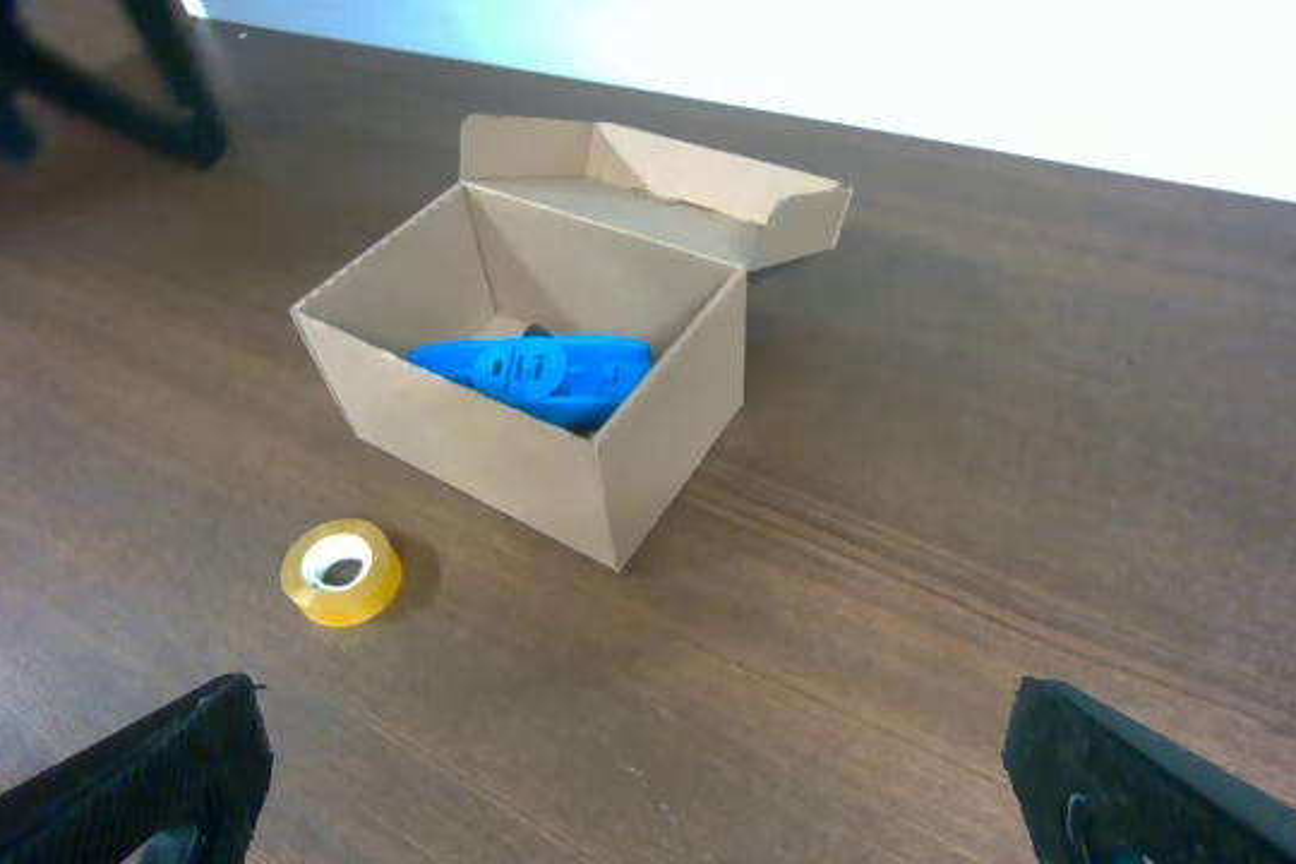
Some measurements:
Question: Not the length, the width: how wide is the yellow tape roll? (in m)
Answer: 0.052

Question: Depth estimate for the yellow tape roll, please. (in m)
Answer: 0.403

